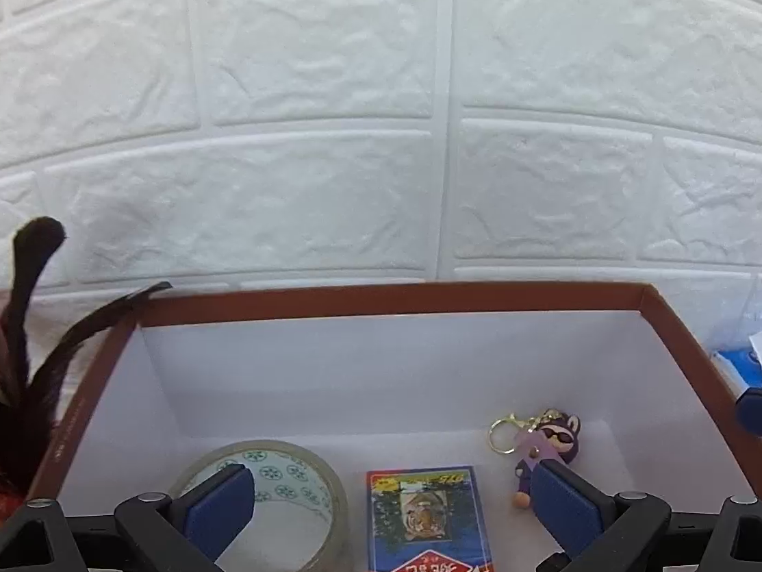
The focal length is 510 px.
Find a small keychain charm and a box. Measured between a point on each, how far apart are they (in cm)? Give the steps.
Small keychain charm: at (546, 436), depth ≈ 27.7 cm
Box: at (428, 557), depth ≈ 22.9 cm
Offset across the image ≈ 8.5 cm
Depth offset = 27.7 − 22.9 = 4.8 cm
Total distance = √(offset across the image² + depth offset²) = √(8.5² + 4.8²) = 9.8 cm
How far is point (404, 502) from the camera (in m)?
0.254
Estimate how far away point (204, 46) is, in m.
0.172
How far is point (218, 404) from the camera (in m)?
0.291
